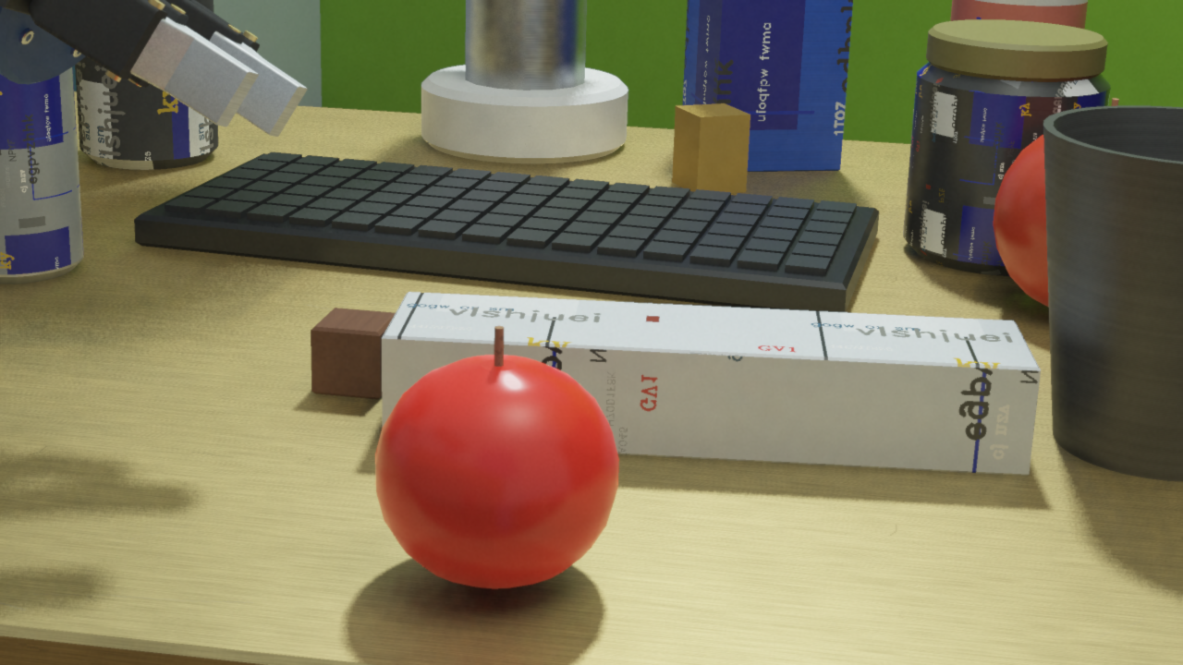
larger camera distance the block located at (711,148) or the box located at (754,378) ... the block
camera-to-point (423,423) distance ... 44.5cm
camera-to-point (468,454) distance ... 43.7cm
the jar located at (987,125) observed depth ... 73.9cm
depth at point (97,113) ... 88.7cm
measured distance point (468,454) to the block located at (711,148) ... 46.4cm
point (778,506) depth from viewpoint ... 52.4cm
